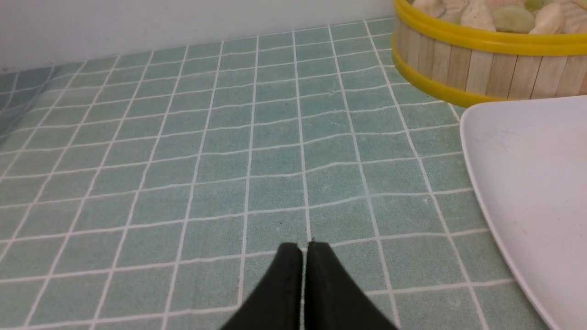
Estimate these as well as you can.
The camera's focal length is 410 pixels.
> Find the depth of the spot at pixel (x=252, y=52).
(a) 14 inches (b) 21 inches (c) 10 inches
(b)
> What's the depth of the spot at pixel (x=45, y=35) in this frame?
(a) 10 inches (b) 22 inches
(b)
> Which of the spot at pixel (x=307, y=281) or the spot at pixel (x=483, y=112) is the shorter distance from the camera?
(a) the spot at pixel (x=307, y=281) (b) the spot at pixel (x=483, y=112)
(a)
> Compute the depth difference, the spot at pixel (x=373, y=55) minus the spot at pixel (x=365, y=170).
(a) 9 inches (b) 6 inches
(b)
> Depth to the spot at pixel (x=191, y=296), please.
(a) 11 inches (b) 22 inches
(a)
> Give me the direct distance from the spot at pixel (x=373, y=55) to the spot at pixel (x=191, y=296).
(a) 65 inches (b) 39 inches (c) 14 inches (d) 23 inches
(c)
